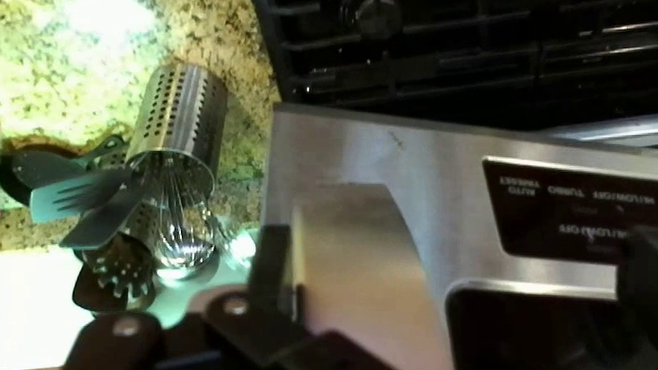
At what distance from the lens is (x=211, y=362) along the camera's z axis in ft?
0.368

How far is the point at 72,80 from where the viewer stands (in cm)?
93.4

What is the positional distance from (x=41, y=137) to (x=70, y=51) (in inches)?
7.65

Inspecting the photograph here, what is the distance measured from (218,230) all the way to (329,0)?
0.351 meters

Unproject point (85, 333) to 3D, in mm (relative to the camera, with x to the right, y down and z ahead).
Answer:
(-42, 26, 106)

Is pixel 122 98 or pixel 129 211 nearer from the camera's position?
pixel 129 211

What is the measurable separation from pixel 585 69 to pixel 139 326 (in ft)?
2.986

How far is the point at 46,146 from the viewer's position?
40.68 inches

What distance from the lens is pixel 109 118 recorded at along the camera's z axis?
989 mm

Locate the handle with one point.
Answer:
[367,272]

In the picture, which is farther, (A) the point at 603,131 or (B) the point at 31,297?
(B) the point at 31,297

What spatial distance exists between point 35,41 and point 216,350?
897 mm

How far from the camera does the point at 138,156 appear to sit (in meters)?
0.813

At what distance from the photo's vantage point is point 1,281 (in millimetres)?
1066

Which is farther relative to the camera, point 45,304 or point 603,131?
point 45,304

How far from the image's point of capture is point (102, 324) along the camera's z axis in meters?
0.106

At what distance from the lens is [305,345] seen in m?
0.097

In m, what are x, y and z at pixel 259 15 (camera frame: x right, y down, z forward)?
(-0.095, -0.233, 0.846)
